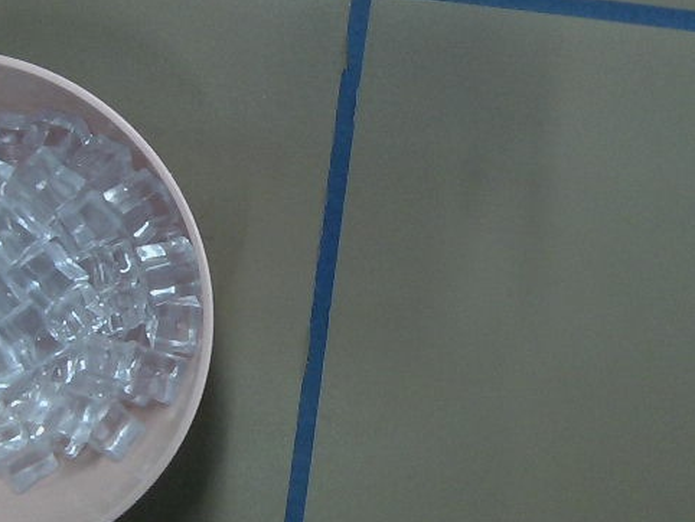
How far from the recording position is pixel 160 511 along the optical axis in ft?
1.166

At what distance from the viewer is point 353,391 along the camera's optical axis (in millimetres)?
355

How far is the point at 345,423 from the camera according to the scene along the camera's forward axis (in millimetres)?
356

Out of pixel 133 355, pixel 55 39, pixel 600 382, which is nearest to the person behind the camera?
pixel 133 355

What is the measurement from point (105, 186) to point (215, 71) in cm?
9.3

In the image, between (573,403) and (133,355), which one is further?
(573,403)

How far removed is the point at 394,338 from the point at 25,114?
20.9 centimetres

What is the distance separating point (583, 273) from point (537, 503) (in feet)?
0.413

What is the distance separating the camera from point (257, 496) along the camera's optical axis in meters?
0.357

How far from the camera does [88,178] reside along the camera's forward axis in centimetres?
28.6

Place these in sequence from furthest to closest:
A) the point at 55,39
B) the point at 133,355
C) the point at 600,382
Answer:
1. the point at 600,382
2. the point at 55,39
3. the point at 133,355

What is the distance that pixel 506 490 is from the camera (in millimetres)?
363

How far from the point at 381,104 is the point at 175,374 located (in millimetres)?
170

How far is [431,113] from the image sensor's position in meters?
0.347

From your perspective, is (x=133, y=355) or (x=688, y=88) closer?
(x=133, y=355)

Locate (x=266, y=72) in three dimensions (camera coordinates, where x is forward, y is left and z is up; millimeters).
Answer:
(342, 42, 97)

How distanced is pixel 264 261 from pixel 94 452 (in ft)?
0.406

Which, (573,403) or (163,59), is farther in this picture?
(573,403)

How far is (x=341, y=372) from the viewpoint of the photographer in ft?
1.163

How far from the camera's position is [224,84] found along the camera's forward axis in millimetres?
341

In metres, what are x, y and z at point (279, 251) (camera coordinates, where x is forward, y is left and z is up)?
(0.349, 0.036, 0.005)

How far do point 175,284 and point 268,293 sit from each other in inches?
2.62

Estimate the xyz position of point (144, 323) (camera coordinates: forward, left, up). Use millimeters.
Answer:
(298, 92, -29)
